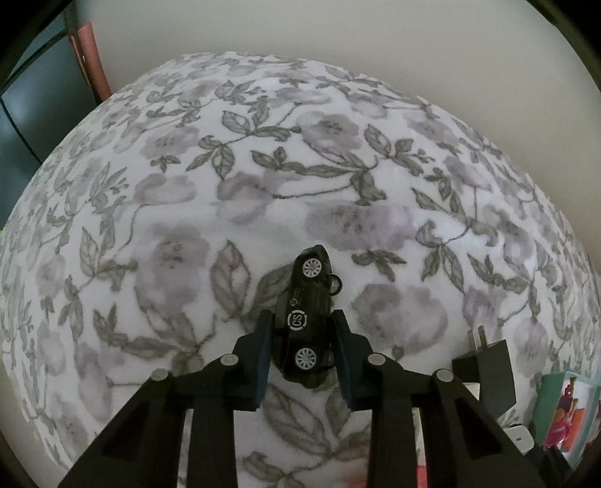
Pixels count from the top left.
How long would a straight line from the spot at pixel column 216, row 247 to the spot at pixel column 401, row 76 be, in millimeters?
Around 377mm.
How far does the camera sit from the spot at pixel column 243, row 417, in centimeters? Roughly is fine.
Around 11cm.
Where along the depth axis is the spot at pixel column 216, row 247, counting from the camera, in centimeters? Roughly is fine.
Around 14cm.
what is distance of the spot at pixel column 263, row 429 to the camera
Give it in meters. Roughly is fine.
Around 0.10m.
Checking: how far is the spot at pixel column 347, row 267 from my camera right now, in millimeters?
Around 143mm.
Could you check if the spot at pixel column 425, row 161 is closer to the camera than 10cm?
No.
